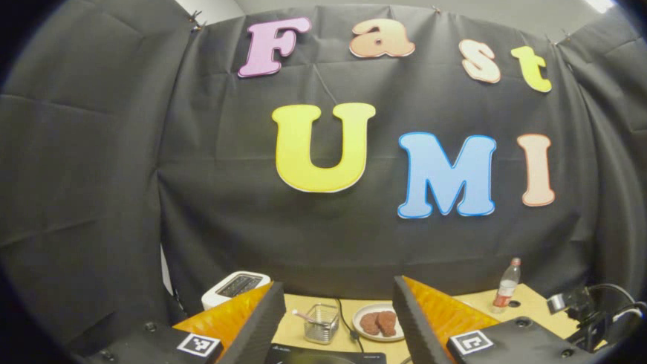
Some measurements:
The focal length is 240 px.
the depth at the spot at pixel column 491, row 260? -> It's about 697 mm away.
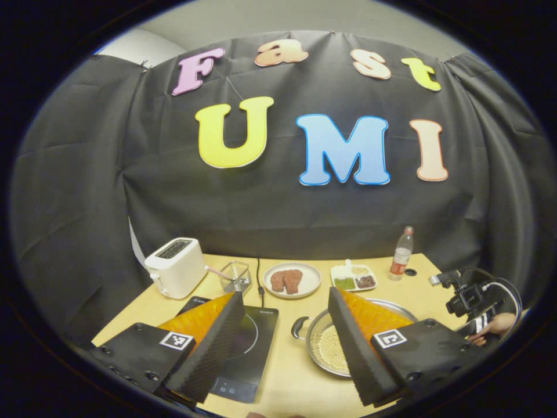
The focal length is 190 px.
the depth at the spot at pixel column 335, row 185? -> It's about 681 mm away.
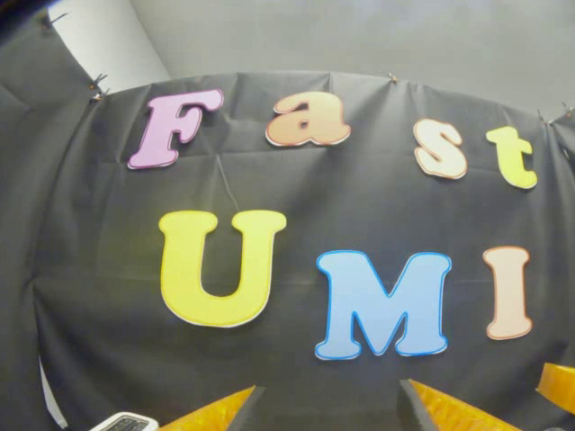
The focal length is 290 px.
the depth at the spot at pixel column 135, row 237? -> It's about 754 mm away.
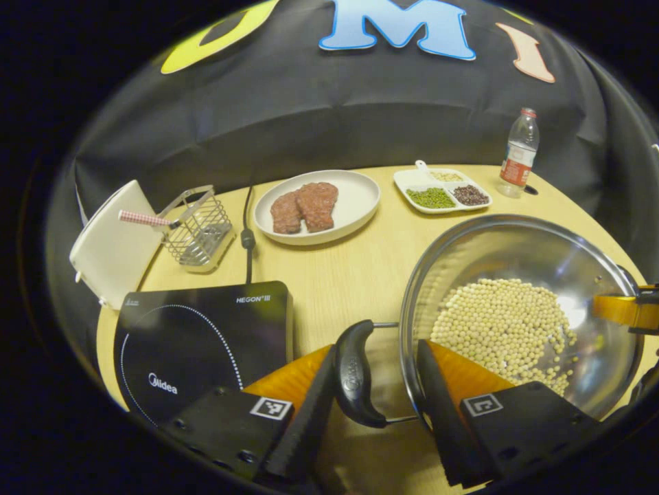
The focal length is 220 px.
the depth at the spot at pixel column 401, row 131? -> It's about 412 mm away.
